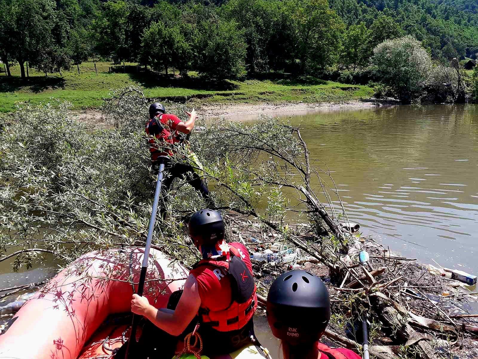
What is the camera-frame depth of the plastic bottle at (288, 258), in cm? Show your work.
Edge pixels: (281, 260), (297, 255)
Real size parallel to the image plane ≈ 26.4 cm
Apparent size = √((297 - 281)² + (260 - 255)²) = 17 px
Focal length ≈ 330 px
Distance from the camera = focal length × real size / apparent size = 330 × 26.4 / 17 = 512.5 cm
